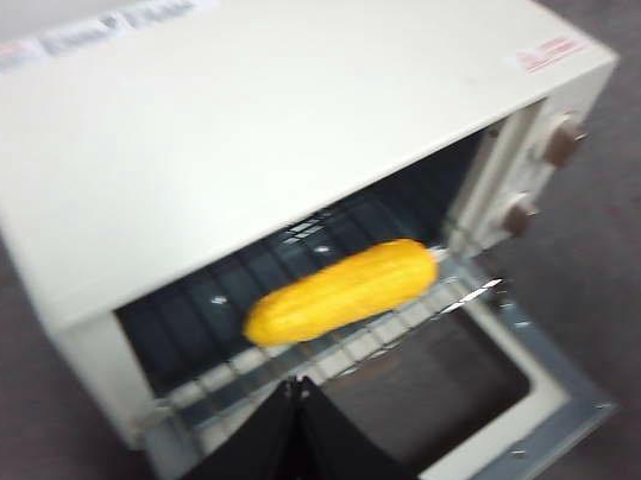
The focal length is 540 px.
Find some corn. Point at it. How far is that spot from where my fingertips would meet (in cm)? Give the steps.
Where the fingertips would meet: at (301, 415), depth ≈ 12.3 cm
Corn: at (384, 276), depth ≈ 35.0 cm
Ahead = object depth - fingertip depth = 35.0 - 12.3 = 22.7 cm
Right of the fingertips ≈ 5.6 cm
Down from the fingertips ≈ -3.6 cm
Distance = √(ahead² + right² + down²) = √(22.7² + 5.6² + (-3.6)²) = 23.7 cm
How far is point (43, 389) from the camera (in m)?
0.42
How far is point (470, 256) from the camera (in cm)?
47.6
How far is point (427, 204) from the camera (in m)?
0.42
